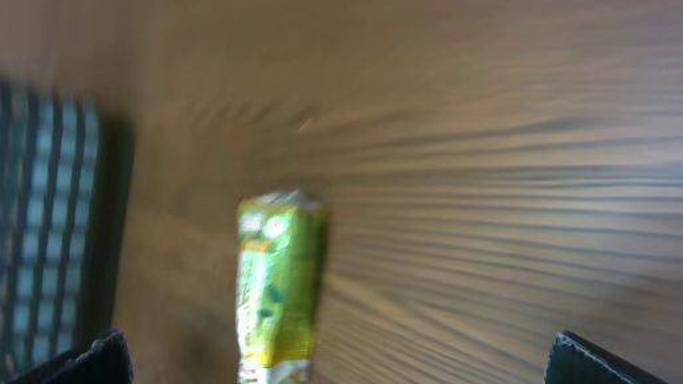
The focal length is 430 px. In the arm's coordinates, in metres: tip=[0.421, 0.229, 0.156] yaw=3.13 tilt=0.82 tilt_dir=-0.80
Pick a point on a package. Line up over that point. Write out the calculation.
Package: pixel (279, 217)
Going straight down, the gripper lands at: (526, 293)
Error right in the image ~ -0.143 m
Error up in the image ~ 0.043 m
Image right, in the arm's axes = (cos(yaw), sin(yaw)) = (cos(3.13), sin(3.13)) = (-1.000, 0.012)
Image up, in the arm's axes = (-sin(yaw), cos(yaw)) = (-0.012, -1.000)
Move = error right * image right + error up * image up = -0.143 * (-1.000, 0.012) + 0.043 * (-0.012, -1.000) = (0.142, -0.045) m
Goal = tip + move = (0.421, 0.229) + (0.142, -0.045) = (0.563, 0.184) m
Length of the move = sqrt(0.142**2 + (-0.045)**2) = 0.149 m
Lined up already (within 0.02 m)? 0.149 >= 0.02, so no
